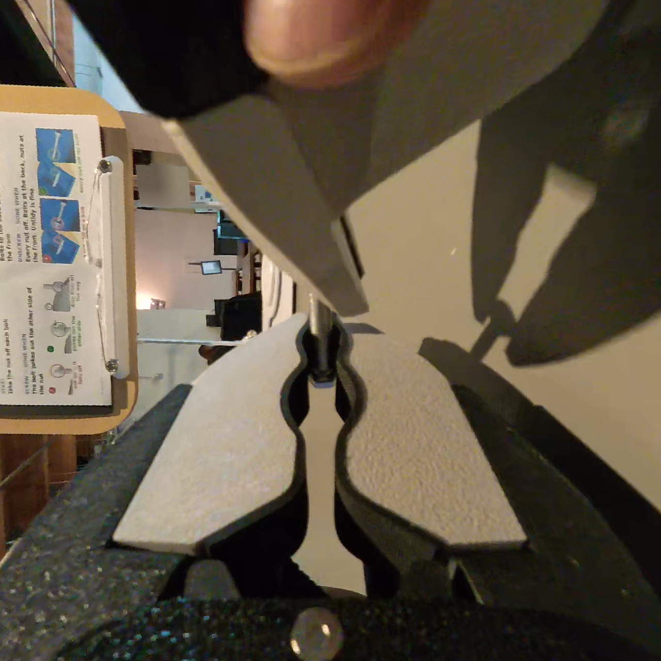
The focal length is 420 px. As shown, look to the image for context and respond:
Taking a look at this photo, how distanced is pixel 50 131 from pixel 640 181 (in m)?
0.48

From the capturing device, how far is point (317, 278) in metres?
0.08

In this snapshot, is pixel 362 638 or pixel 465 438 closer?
pixel 362 638

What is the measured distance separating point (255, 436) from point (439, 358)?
80mm

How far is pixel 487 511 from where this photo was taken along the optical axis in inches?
2.68

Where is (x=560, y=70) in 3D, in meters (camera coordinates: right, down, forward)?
(0.052, -0.058, 0.099)

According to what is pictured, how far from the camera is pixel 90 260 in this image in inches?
16.32

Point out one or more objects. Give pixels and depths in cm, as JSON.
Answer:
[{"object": "silver bolt", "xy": [320, 341], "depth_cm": 11.6}]

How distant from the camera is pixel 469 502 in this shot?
70 millimetres

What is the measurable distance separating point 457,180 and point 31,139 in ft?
1.45

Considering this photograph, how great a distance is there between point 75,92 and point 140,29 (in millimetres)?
462

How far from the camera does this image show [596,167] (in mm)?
89

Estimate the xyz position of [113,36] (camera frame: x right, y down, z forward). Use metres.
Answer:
(-0.023, -0.031, 0.045)

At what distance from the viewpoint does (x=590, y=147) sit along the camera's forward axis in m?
0.09

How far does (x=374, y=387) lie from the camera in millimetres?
96

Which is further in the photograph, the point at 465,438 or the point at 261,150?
the point at 465,438

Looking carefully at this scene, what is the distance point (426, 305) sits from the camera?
0.15 meters
